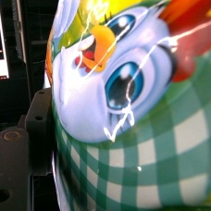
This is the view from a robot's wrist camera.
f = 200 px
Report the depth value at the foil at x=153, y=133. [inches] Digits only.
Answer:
2.2
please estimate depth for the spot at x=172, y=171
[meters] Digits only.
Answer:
0.054
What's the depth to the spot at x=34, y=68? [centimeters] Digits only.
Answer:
179.6
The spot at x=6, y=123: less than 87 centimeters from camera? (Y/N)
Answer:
N
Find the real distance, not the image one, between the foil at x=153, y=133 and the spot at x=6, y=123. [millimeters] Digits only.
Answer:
2025
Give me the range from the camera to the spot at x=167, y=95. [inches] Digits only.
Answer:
2.2
